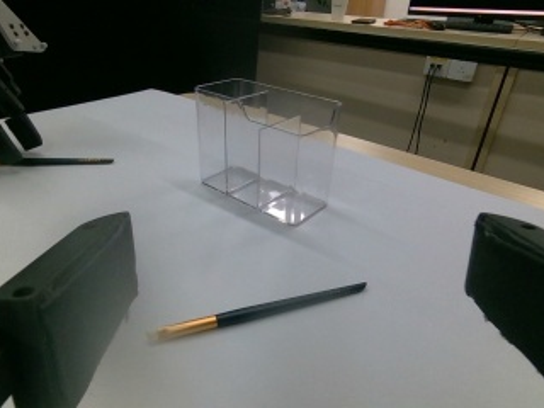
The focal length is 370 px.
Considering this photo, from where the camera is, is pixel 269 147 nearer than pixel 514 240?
No

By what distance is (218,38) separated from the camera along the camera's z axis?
53.66 inches

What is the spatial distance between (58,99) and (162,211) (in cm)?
84.3

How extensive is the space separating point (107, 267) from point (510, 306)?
0.082 metres

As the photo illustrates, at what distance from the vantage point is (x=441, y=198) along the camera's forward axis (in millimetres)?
385

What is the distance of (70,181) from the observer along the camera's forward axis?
38.1 centimetres

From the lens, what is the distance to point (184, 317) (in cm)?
23.3

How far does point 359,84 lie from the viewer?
154.7 centimetres

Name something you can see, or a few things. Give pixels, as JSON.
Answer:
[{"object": "clear divided container", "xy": [267, 148]}]

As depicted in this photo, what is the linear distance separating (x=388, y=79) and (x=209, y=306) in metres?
1.445

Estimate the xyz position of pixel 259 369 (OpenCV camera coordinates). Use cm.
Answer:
(-0.7, 9.1, 20.3)

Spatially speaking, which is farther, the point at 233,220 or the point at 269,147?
the point at 233,220

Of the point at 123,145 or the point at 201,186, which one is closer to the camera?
the point at 201,186

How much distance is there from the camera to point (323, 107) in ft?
1.069

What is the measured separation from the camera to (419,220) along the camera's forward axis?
34.6 centimetres

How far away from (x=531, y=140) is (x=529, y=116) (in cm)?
8.5

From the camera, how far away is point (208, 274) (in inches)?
10.58

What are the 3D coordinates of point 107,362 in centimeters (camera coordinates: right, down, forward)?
(-9.1, 8.8, 20.2)
